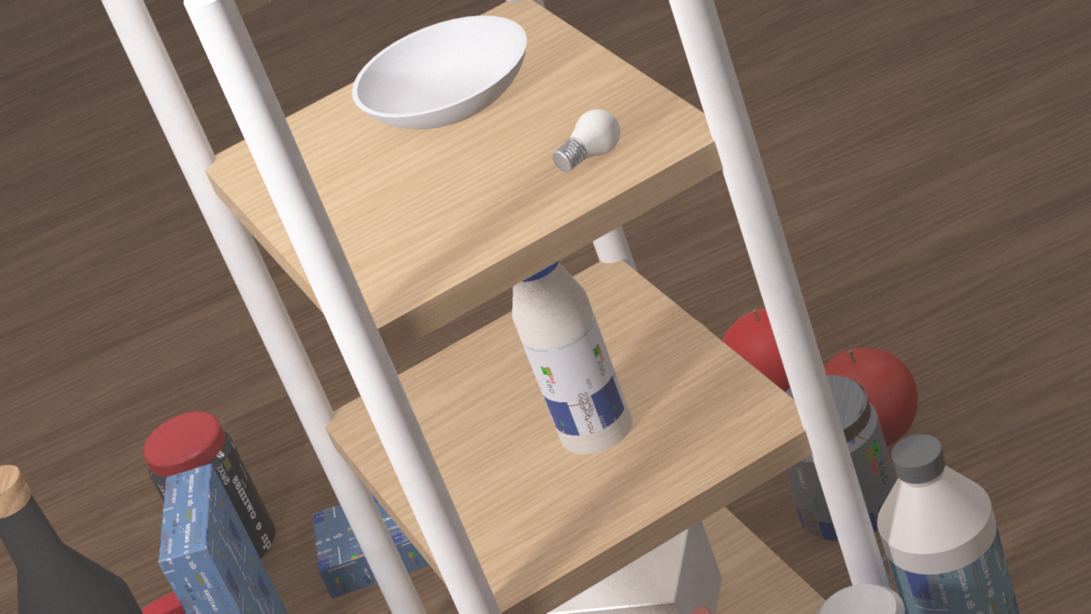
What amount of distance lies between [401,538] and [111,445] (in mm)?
386

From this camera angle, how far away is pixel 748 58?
2.129 m

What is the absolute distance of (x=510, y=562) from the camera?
4.228ft

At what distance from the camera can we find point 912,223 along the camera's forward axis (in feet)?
6.003

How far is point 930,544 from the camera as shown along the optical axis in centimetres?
134.1

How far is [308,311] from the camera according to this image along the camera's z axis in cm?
200.6

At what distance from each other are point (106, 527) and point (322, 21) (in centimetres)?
82.6

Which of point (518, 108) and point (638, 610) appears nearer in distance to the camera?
point (518, 108)

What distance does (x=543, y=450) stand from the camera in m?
1.364

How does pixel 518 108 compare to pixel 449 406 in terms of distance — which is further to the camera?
pixel 449 406

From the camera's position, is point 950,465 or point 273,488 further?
point 273,488

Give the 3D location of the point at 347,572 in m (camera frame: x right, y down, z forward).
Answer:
(-0.146, 0.196, 1.658)

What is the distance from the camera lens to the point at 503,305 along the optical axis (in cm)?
191.7

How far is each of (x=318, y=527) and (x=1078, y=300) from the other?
1.953 feet

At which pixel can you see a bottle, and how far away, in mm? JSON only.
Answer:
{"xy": [570, 361], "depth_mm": 1308}

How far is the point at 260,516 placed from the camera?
1.725 m

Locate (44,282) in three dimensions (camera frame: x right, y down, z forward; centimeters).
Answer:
(-48.9, -2.4, 219.8)

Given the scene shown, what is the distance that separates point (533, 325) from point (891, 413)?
380 mm
